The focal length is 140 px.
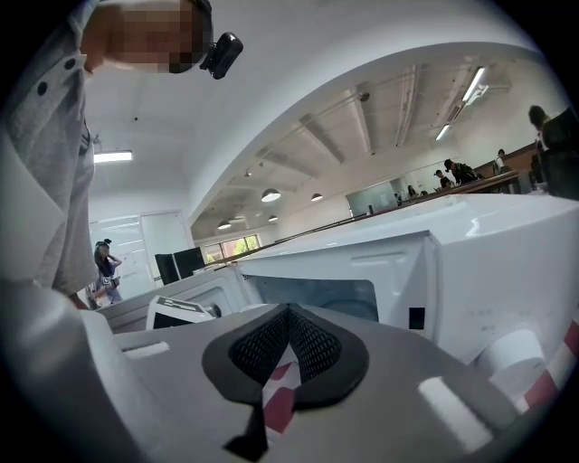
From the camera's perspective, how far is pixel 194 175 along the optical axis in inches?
94.35

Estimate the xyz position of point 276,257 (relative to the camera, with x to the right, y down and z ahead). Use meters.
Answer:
(-0.017, 0.030, 0.176)

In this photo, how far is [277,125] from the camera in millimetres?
1187

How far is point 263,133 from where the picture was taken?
4.131 feet

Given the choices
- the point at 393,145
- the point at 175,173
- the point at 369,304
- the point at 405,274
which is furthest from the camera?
the point at 393,145

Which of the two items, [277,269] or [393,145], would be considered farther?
[393,145]

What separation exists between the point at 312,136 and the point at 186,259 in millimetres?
4189

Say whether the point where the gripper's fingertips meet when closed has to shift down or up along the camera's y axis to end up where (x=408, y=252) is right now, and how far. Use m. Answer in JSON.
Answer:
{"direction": "up", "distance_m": 0.041}

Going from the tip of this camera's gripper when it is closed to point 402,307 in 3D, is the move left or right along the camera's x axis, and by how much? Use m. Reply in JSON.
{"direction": "right", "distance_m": 0.091}

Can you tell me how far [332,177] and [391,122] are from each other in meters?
3.199

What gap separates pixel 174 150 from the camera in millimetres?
2239

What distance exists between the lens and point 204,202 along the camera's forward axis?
2403 mm

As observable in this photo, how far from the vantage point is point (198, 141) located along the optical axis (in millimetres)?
2112

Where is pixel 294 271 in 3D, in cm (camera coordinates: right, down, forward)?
(0.6, 4.4, 15.7)

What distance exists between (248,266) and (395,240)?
0.783 feet

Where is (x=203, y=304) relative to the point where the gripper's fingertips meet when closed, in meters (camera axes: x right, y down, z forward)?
(-0.176, 0.096, 0.136)

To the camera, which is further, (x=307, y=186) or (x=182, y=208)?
(x=307, y=186)

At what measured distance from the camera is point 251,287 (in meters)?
0.309

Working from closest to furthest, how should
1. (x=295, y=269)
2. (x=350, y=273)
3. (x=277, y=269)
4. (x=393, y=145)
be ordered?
(x=350, y=273) → (x=295, y=269) → (x=277, y=269) → (x=393, y=145)

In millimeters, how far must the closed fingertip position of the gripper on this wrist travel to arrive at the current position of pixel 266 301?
266

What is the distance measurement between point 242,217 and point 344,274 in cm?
642.3

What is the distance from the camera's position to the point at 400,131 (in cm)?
335.3

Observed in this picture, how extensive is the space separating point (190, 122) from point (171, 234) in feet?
7.726

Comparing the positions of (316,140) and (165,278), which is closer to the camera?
(165,278)

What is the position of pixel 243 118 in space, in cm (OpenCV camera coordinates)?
(-56.3, -142.7, 134.3)

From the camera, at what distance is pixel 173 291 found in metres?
0.207

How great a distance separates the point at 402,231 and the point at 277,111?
158.7cm
